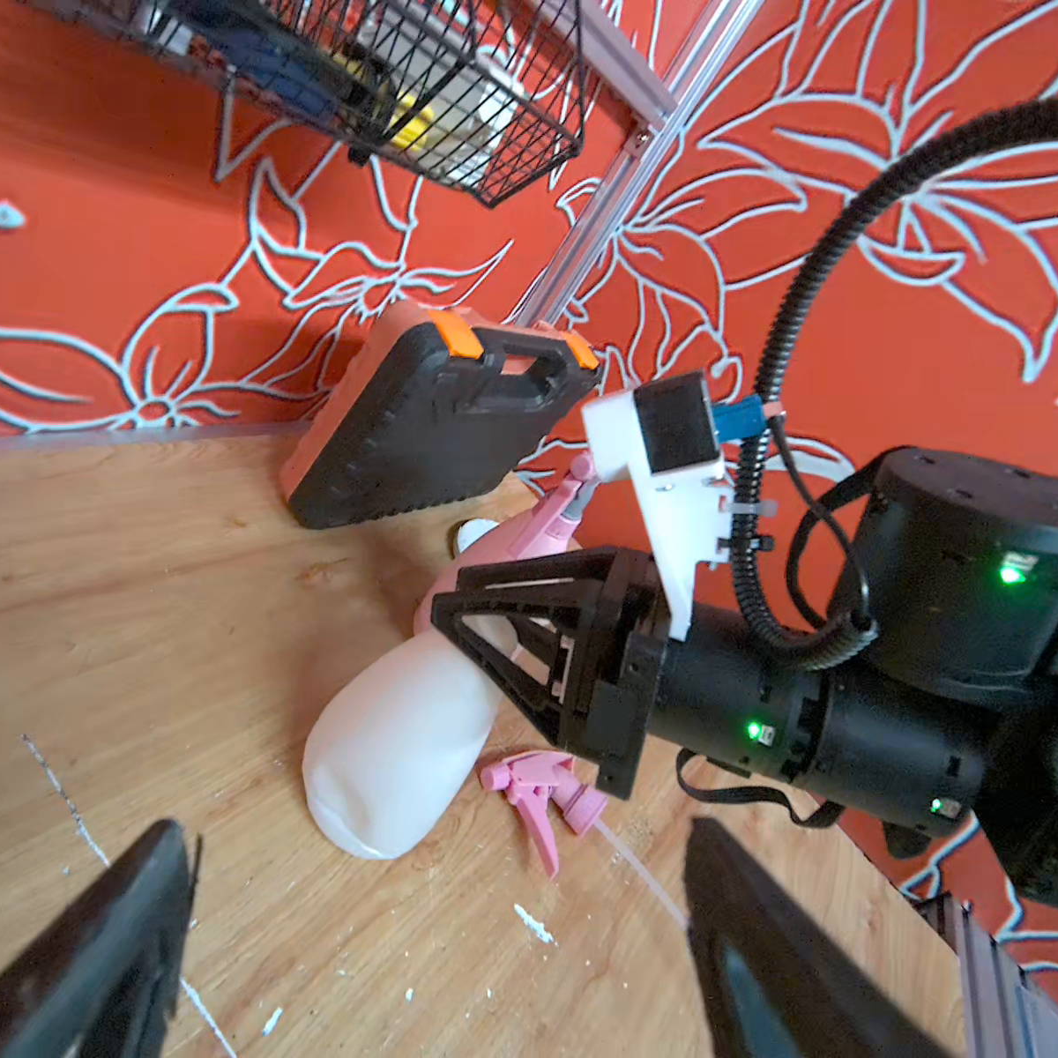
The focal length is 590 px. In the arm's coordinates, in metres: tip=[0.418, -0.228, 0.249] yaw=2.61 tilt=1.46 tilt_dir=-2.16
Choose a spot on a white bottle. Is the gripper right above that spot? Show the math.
White bottle: pixel (392, 733)
Spot straight below the gripper: below the picture
Offset right in the picture ≈ 0.050 m
Offset up in the picture ≈ 0.135 m
Picture right, in the arm's axes = (cos(yaw), sin(yaw)) = (cos(2.61), sin(2.61)) = (-0.862, 0.507)
Picture up, in the arm's axes = (-sin(yaw), cos(yaw)) = (-0.507, -0.862)
Move = offset right · picture right + offset up · picture up = 0.050 · (-0.862, 0.507) + 0.135 · (-0.507, -0.862) = (-0.112, -0.091) m
New position = tip + move = (0.418, -0.228) + (-0.112, -0.091) = (0.306, -0.319) m
Distance to move = √((-0.112)² + (-0.091)²) = 0.144 m
Lined up (within 0.02 m)? 0.144 ≥ 0.02, so no
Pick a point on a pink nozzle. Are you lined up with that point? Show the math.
Pink nozzle: pixel (537, 796)
Spot straight below the gripper: below the picture
Offset right in the picture ≈ 0.187 m
Offset up in the picture ≈ 0.181 m
Picture right, in the arm's axes = (cos(yaw), sin(yaw)) = (cos(2.61), sin(2.61)) = (-0.862, 0.507)
Picture up, in the arm's axes = (-sin(yaw), cos(yaw)) = (-0.507, -0.862)
Move = offset right · picture right + offset up · picture up = 0.187 · (-0.862, 0.507) + 0.181 · (-0.507, -0.862) = (-0.253, -0.061) m
New position = tip + move = (0.418, -0.228) + (-0.253, -0.061) = (0.165, -0.289) m
Distance to move = √((-0.253)² + (-0.061)²) = 0.260 m
Lined up (within 0.02 m)? 0.260 ≥ 0.02, so no
